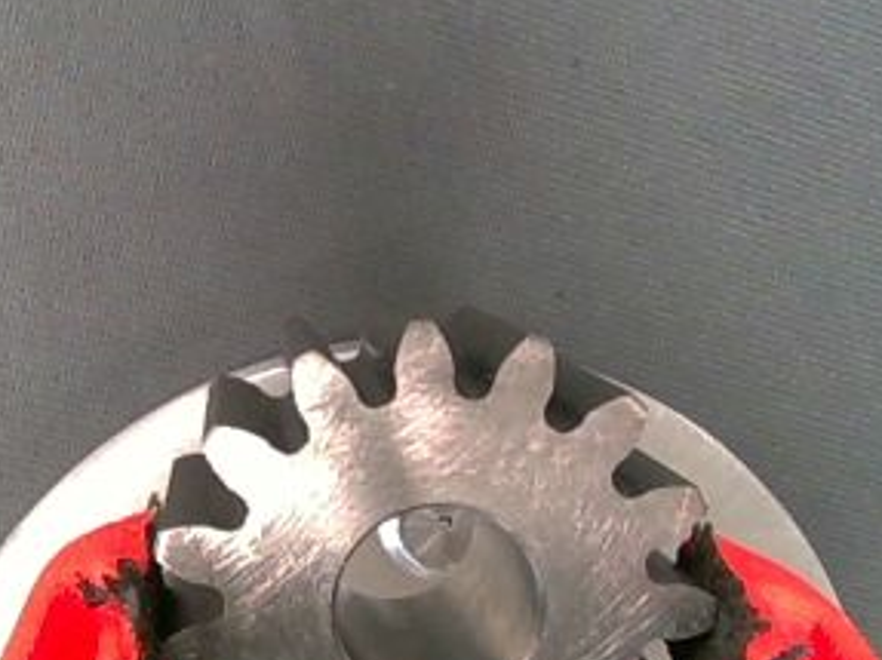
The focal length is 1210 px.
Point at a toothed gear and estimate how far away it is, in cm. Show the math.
Location: (407, 462)
Endpoints: (214, 617), (670, 574)
Size in the image = sqrt((670 - 214)^2 + (617 - 574)^2) = 458 px
Physical size: about 3.4 cm
Distance from the camera = focal length * physical size / size in the image = 1210 * 3.4 / 458 = 9.0 cm
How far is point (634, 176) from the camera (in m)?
0.17
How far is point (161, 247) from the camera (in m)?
0.16
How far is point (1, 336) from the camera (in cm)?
16.0
